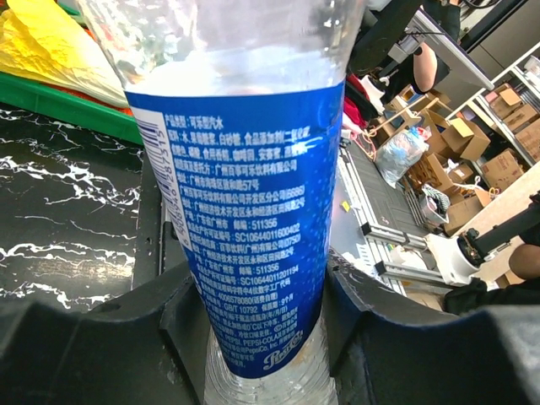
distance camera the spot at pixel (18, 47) The depth of the spot at pixel (18, 47) is 417 mm.
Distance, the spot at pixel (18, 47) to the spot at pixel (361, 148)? The distance separating the spot at pixel (18, 47) and the spot at pixel (361, 148) is roughly 3207 mm.
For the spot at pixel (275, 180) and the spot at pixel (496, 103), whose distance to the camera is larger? Of the pair the spot at pixel (275, 180) and the spot at pixel (496, 103), the one farther out is the spot at pixel (496, 103).
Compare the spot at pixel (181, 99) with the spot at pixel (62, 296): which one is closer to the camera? Between the spot at pixel (181, 99) and the spot at pixel (62, 296), the one that comes first in depth is the spot at pixel (181, 99).
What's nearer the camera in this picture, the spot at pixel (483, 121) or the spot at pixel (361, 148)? In the comparison between the spot at pixel (483, 121) and the spot at pixel (361, 148), the closer to the camera is the spot at pixel (361, 148).
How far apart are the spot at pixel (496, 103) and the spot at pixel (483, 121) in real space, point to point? The Euclidean distance from the spot at pixel (496, 103) to the spot at pixel (483, 121) measures 259 mm.
